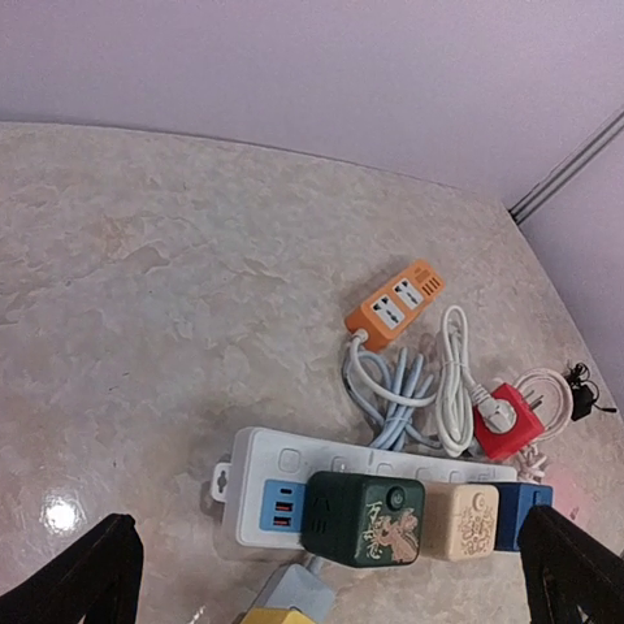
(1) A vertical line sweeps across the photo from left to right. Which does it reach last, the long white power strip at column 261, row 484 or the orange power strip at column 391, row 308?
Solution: the orange power strip
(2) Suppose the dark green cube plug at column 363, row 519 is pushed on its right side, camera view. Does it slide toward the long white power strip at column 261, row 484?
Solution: yes
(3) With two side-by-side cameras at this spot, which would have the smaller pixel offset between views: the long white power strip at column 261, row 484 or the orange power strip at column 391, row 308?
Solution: the orange power strip
